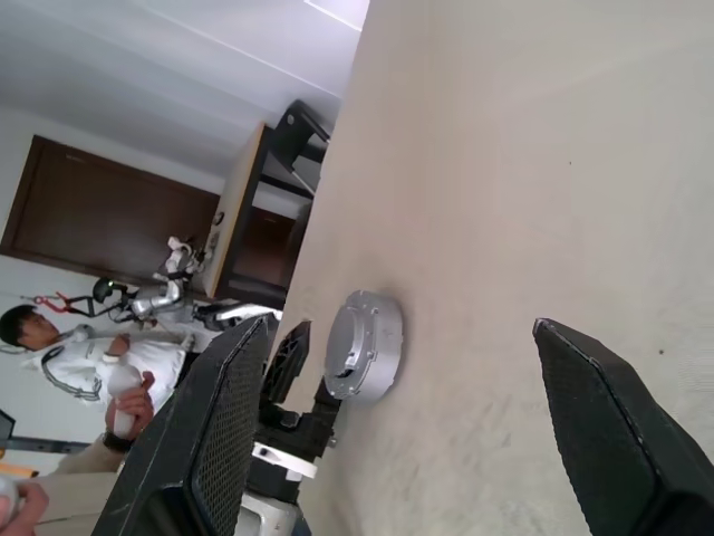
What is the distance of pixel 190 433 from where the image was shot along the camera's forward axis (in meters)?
0.066

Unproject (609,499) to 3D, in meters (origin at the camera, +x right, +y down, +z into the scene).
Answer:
(0.043, 0.039, 0.073)

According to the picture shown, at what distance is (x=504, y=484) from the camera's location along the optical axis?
0.217 m

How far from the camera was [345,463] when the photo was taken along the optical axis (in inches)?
13.93

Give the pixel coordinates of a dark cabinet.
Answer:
[109,212]

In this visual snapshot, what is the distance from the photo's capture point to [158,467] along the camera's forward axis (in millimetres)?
62

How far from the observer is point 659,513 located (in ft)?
0.205

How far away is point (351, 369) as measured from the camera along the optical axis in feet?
1.118

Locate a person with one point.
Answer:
(67, 369)

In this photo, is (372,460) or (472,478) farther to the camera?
(372,460)

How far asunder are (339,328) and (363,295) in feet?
0.121

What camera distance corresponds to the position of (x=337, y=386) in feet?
1.163

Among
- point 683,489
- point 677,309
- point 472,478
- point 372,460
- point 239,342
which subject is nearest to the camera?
point 683,489

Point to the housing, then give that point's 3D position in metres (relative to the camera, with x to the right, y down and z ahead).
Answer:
(364, 344), at (0.010, 0.060, 0.338)

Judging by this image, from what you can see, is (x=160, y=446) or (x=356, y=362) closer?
(x=160, y=446)

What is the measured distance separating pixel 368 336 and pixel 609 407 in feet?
0.871

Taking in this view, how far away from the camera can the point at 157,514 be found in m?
0.060

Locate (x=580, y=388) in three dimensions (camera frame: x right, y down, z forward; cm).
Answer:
(4.4, 2.3, 8.4)

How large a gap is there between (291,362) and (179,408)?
0.318 meters

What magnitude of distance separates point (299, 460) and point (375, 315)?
0.416 feet
